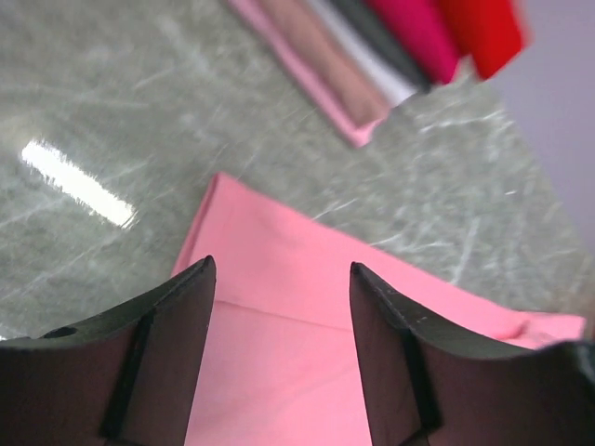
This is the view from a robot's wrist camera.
**In this picture, how far from the camera is pixel 383,226?**
About 37.0 cm

**Taking 82 cm as the threshold, is pixel 338,328 beyond it from the camera?**
No

**Estimate the real-world distance between pixel 406,45 and pixel 102,173.**
About 23.2 cm

